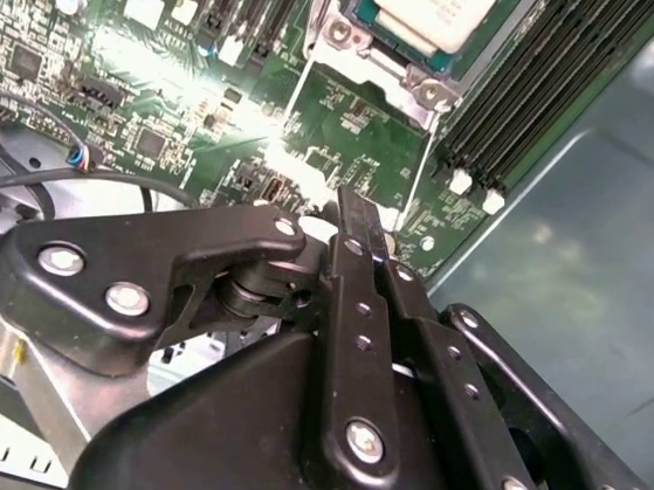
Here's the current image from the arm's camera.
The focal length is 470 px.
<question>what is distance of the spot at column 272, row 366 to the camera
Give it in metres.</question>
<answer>0.077 metres</answer>
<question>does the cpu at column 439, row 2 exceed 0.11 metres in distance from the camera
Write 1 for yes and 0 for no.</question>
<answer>1</answer>
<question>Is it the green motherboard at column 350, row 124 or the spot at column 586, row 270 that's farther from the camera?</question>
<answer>The green motherboard at column 350, row 124</answer>
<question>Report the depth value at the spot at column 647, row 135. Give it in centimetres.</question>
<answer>18.1 centimetres</answer>
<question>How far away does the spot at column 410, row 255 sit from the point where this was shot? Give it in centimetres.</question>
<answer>25.5 centimetres</answer>
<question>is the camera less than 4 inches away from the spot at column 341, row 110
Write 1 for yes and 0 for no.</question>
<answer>0</answer>
